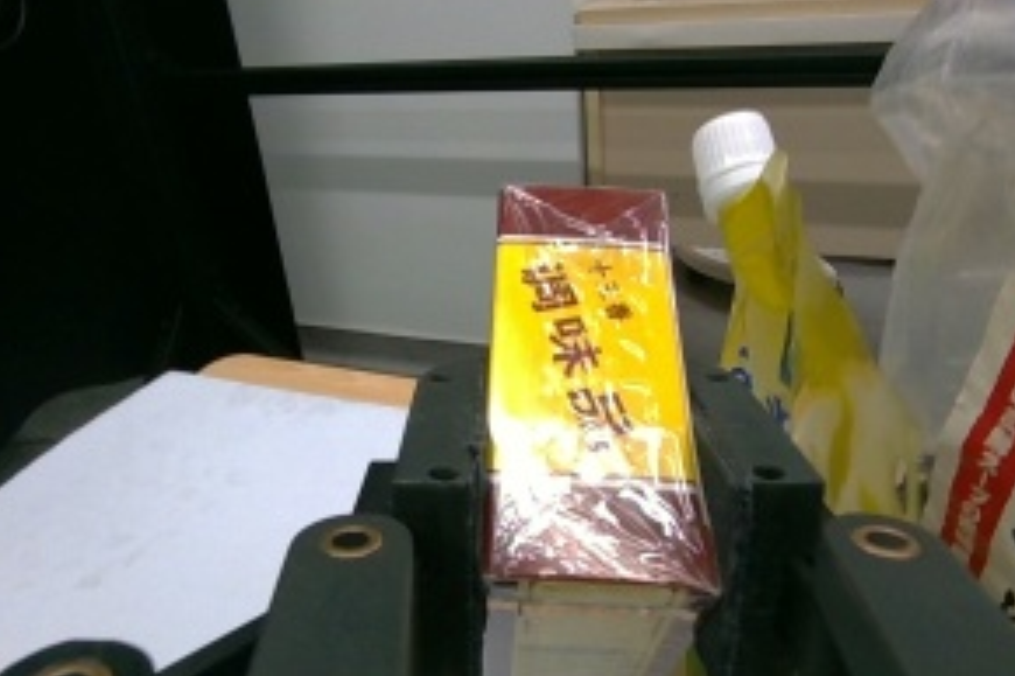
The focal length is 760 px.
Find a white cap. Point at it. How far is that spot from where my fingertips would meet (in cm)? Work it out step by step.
Where the fingertips would meet: at (565, 429), depth ≈ 11.2 cm
White cap: at (733, 138), depth ≈ 18.4 cm
Forward = object depth - fingertip depth = 18.4 - 11.2 = 7.2 cm
Right of the fingertips ≈ 4.7 cm
Down from the fingertips ≈ -6.5 cm
Distance = √(forward² + right² + down²) = √(7.2² + 4.7² + (-6.5)²) = 10.8 cm
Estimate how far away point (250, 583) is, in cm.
36.5
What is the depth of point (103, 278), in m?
1.440
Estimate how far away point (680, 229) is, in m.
1.393
